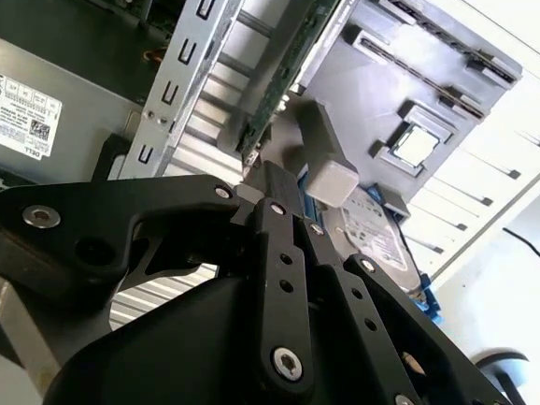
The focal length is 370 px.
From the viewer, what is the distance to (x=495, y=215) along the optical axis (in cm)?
43.5

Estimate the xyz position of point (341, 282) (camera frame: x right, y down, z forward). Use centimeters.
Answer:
(1.8, 2.0, 9.4)

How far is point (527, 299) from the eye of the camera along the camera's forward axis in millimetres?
1691

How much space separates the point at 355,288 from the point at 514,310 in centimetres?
202.1

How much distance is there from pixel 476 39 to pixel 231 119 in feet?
0.754

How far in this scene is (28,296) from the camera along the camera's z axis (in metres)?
0.066

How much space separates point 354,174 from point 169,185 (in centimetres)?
16.1

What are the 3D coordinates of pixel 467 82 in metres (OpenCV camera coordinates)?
(0.181, -0.110, 0.340)

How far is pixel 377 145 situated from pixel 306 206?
11.3 centimetres

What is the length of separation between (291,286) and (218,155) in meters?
0.316

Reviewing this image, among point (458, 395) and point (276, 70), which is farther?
point (276, 70)

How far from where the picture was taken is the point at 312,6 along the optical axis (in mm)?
294

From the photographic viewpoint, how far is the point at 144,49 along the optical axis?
27.3 centimetres

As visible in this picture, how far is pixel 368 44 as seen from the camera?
0.306m

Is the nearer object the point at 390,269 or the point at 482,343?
the point at 390,269

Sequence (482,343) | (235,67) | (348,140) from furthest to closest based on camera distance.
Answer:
1. (482,343)
2. (348,140)
3. (235,67)

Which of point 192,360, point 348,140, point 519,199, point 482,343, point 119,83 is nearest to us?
point 192,360

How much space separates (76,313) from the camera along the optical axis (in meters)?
0.067

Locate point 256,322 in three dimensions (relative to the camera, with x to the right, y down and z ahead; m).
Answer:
(-0.003, 0.022, 0.068)

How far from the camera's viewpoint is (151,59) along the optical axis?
10.15 inches

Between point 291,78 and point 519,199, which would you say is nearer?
point 291,78

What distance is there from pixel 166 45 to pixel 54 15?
0.293ft

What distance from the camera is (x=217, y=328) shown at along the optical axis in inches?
2.83
